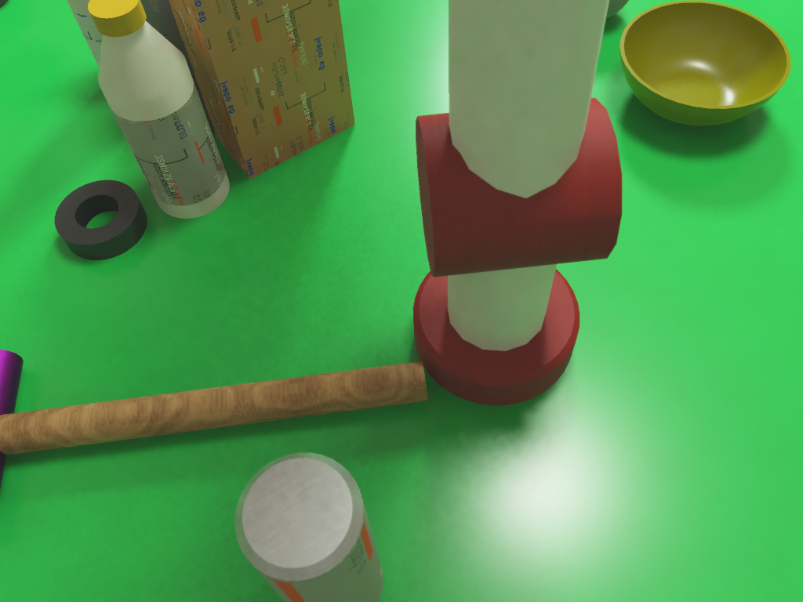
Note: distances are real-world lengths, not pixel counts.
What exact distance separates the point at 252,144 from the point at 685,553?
1.316ft

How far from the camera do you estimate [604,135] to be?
0.332 metres

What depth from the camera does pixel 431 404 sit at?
0.468 meters

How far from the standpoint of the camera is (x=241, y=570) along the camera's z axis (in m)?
0.418

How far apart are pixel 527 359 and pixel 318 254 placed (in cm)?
17.9

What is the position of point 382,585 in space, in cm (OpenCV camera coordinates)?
(-1.0, 15.5, 40.0)

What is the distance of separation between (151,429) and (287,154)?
24.5 centimetres

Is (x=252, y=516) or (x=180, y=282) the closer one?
(x=252, y=516)

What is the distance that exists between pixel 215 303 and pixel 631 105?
369 mm

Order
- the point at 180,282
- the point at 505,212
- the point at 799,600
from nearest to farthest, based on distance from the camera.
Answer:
the point at 505,212
the point at 799,600
the point at 180,282

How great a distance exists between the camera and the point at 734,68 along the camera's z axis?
23.84 inches

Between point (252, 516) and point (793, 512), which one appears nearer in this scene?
point (252, 516)

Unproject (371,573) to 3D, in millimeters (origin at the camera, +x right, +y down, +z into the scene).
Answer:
(-14, 130, 352)

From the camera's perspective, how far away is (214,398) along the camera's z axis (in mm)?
449

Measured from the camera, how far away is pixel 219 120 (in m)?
0.559

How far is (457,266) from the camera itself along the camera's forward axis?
354 mm

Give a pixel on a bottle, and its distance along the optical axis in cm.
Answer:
(158, 110), 47.3 cm

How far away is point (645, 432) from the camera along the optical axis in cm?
45.2
